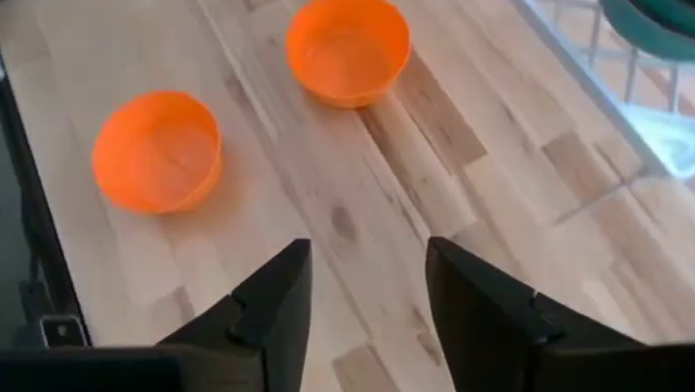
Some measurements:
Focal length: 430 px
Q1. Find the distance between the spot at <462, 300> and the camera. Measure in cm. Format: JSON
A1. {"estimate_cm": 8.3}

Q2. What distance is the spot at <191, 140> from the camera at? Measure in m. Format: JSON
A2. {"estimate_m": 0.431}

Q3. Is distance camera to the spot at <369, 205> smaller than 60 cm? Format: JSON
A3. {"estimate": true}

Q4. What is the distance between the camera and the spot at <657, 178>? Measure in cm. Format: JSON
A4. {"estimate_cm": 39.9}

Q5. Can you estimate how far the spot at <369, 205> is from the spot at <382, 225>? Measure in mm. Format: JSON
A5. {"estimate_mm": 23}

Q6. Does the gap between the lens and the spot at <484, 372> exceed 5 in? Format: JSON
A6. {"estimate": false}

